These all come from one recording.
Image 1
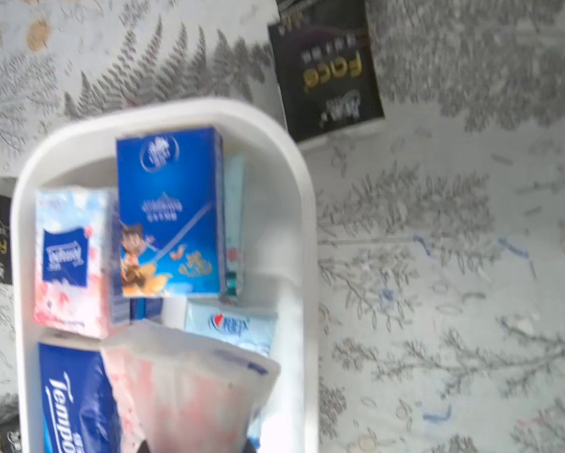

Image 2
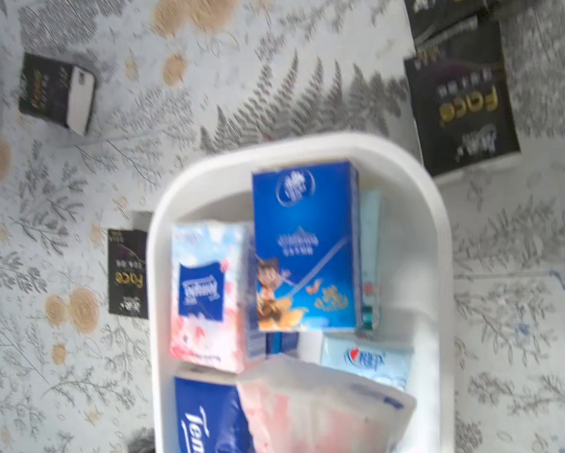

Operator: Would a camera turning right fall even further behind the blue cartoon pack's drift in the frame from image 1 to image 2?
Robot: No
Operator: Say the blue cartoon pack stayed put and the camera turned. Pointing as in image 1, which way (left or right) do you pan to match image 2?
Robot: Left
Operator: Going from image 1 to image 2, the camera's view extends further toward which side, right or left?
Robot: Left
